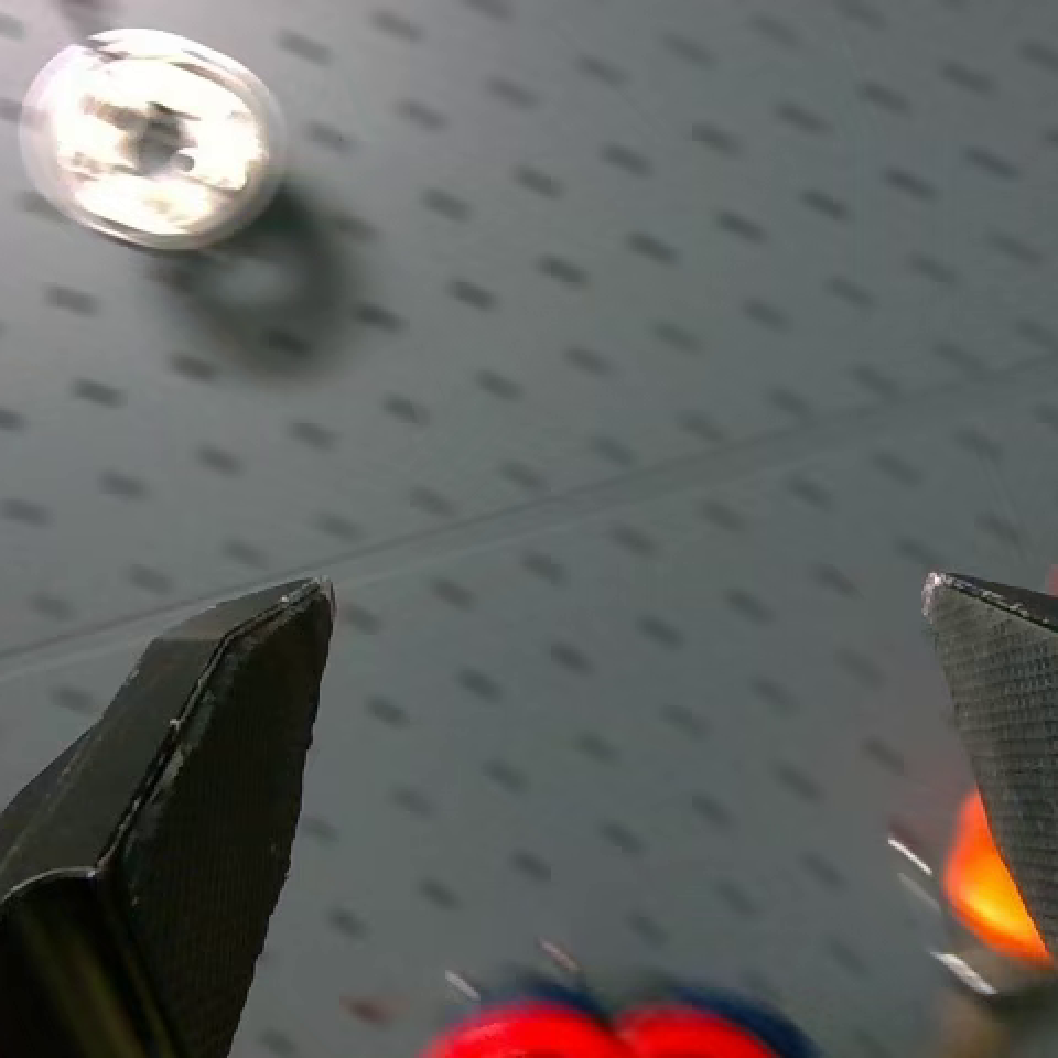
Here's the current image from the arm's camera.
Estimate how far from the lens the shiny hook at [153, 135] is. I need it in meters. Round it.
about 0.22 m
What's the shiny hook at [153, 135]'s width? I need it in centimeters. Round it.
about 7 cm
